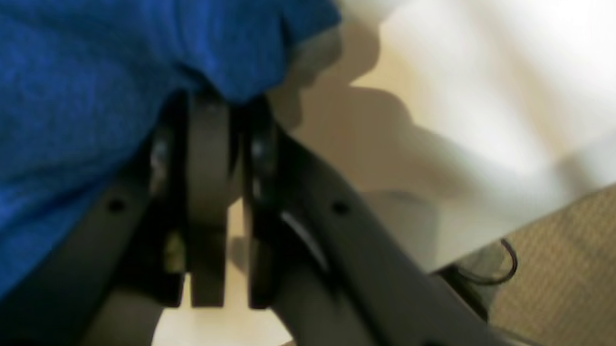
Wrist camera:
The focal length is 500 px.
(1) Which is closer: the point at (271, 199), the point at (114, 120)?
Solution: the point at (271, 199)
(2) Find the distance between the point at (409, 129) and the camera.
Solution: roughly 4.5 in
(3) Would the point at (398, 139) be more than 8 in from the camera in this shot? (yes/no)
Solution: no
(4) which one is more distant the point at (110, 92) or the point at (131, 181)
Solution: the point at (110, 92)
(5) Estimate how far from the lens the point at (237, 90) is.
Solution: roughly 3.9 in
